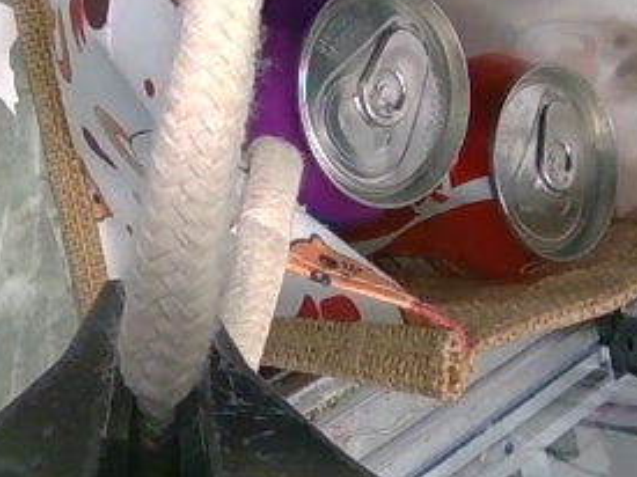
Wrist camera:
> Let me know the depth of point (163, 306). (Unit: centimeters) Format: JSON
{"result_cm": 10.2}
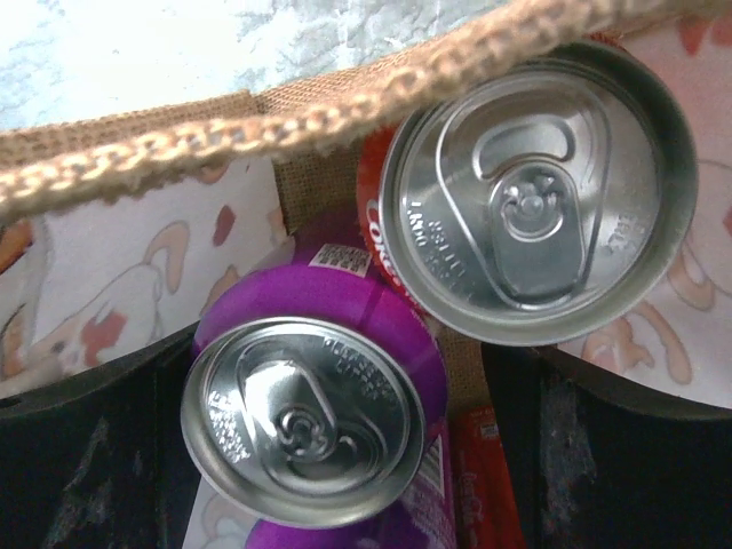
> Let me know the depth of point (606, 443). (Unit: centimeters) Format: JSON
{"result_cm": 6.8}
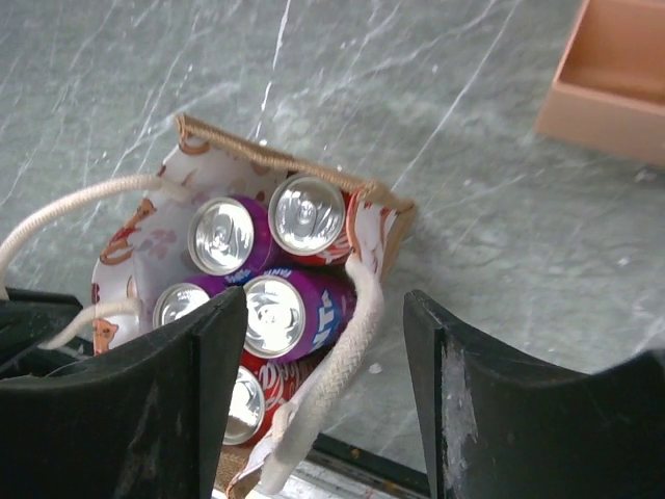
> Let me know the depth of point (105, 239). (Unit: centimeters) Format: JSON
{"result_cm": 46.2}
